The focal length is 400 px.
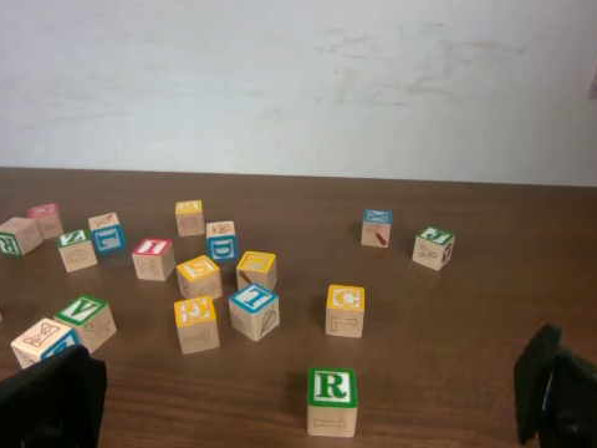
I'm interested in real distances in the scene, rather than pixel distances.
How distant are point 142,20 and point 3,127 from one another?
30.9 centimetres

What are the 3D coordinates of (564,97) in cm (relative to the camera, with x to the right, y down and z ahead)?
(35.8, -17.0, 54.6)

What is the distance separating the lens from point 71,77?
589mm

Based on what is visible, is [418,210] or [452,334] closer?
[452,334]

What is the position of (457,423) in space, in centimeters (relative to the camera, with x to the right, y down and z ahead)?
(10.6, 13.3, 27.0)

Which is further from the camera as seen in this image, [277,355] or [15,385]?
[277,355]

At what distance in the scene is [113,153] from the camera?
2.122 ft

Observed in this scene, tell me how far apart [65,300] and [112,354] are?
0.096 metres

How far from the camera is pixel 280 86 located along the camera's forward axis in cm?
57.1

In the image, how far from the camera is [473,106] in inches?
22.16

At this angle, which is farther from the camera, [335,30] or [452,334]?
[335,30]

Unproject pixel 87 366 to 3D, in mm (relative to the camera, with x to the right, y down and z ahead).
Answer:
(-46, 31, 87)

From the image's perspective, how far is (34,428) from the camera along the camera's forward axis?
0.070 metres

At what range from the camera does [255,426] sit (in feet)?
0.877

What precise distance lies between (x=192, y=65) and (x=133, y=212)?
222 mm

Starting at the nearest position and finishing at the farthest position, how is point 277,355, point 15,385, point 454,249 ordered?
point 15,385 → point 277,355 → point 454,249

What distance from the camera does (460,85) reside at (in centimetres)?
55.0

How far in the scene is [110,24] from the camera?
1.796 ft

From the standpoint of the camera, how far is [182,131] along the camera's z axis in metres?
0.617

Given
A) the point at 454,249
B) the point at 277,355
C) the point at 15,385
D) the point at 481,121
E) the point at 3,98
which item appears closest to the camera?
the point at 15,385

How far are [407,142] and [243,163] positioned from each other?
25.2 centimetres

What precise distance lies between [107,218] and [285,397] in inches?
11.54

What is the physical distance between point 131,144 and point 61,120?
0.114m
